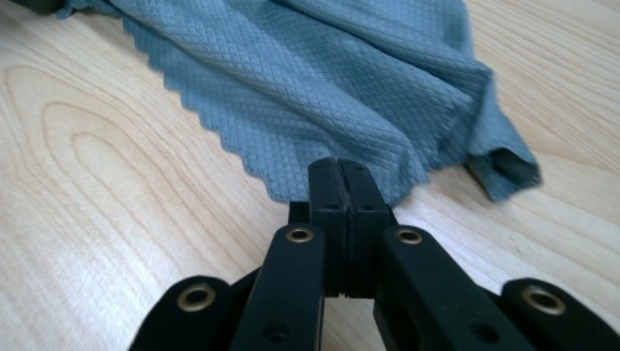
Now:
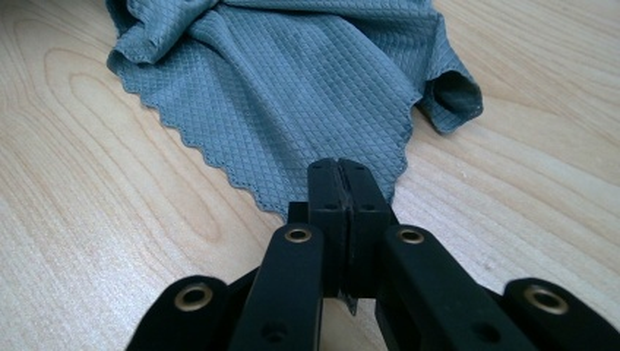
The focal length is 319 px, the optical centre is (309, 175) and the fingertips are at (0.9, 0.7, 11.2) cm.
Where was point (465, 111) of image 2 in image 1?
[519, 178]
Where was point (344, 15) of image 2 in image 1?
[379, 47]
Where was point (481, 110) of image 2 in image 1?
[539, 181]
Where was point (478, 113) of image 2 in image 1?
[535, 183]
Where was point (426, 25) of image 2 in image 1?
[472, 79]
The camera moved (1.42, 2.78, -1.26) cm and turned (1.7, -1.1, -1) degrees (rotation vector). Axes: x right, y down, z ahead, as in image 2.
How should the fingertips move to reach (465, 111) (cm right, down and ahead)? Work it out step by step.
Same point in image 1: (519, 178)
Lens distortion: small
Without the rotation = (519, 178) rotated by (-1.7, 1.1, 1) degrees = (528, 191)
Disparity in y = 191 - 111 = 80 px
Pixels from centre = 191 - 175 = 16 px
Depth = (focal length · move down - pixels from centre · move ahead) / disparity = (319 · 2.78 - 16 · (-1.26)) / 80 = (886.82 - (-20.16)) / 80 = 906.98 / 80 = 11.3 cm
Right of the camera = (x - centre x) · depth / focal length = (465 - 309) · 11.3 / 319 = 5.5 cm
Down from the camera = (y - centre y) · depth / focal length = (111 - 175) · 11.3 / 319 = -2.3 cm
From the fingertips = (right, down, depth) - fingertips = (5.5, -2.3, 11.3) - (0.9, 0.7, 11.2) = (4.6, -3.0, 0.1) cm
Between the fingers? no
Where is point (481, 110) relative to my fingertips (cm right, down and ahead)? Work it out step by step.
Same point in image 1: (539, 181)
Lens distortion: small
Without the rotation = (539, 181) rotated by (-1.7, 1.1, 1) degrees = (548, 195)
Disparity in y = 195 - 110 = 85 px
Pixels from centre = 195 - 175 = 20 px
Depth = (focal length · move down - pixels from centre · move ahead) / disparity = (319 · 2.78 - 20 · (-1.26)) / 85 = (886.82 - (-25.2)) / 85 = 912.02 / 85 = 10.7 cm
Right of the camera = (x - centre x) · depth / focal length = (481 - 309) · 10.7 / 319 = 5.8 cm
Down from the camera = (y - centre y) · depth / focal length = (110 - 175) · 10.7 / 319 = -2.2 cm
From the fingertips = (right, down, depth) - fingertips = (5.8, -2.2, 10.7) - (0.9, 0.7, 11.2) = (4.9, -2.9, -0.5) cm
Between the fingers? no
